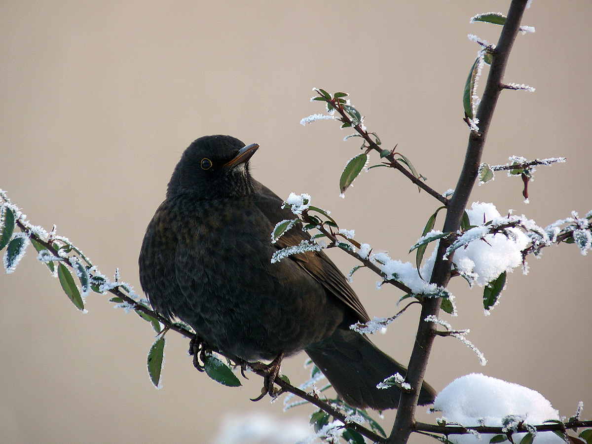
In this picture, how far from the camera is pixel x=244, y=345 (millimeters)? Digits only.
488
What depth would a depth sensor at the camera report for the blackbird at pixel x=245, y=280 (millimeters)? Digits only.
473
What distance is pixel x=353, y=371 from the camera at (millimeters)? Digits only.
536
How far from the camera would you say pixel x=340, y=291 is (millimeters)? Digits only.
519
